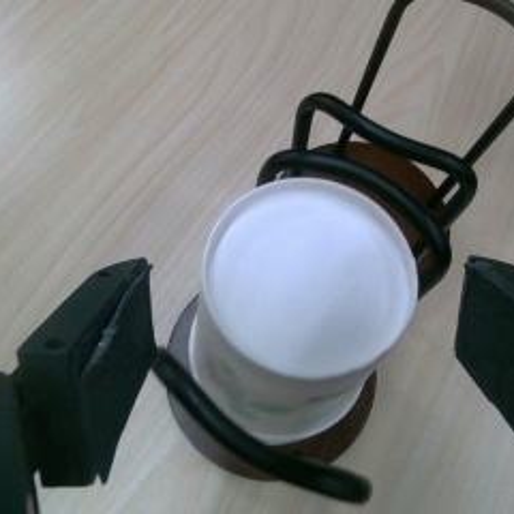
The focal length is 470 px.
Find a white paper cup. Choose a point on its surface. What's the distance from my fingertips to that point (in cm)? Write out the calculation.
Where the fingertips would meet: at (303, 283), depth: about 11.2 cm
White paper cup: at (309, 279), depth: about 12.3 cm
Forward = object depth - fingertip depth = 12.3 - 11.2 = 1.1 cm
Right of the fingertips: about 0.2 cm
Down from the fingertips: about -0.1 cm
Total distance = sqrt(forward^2 + right^2 + down^2) = sqrt(1.1^2 + 0.2^2 + (-0.1)^2) = 1.1 cm
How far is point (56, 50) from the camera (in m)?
0.320
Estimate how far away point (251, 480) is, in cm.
22.2
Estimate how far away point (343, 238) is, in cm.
12.8
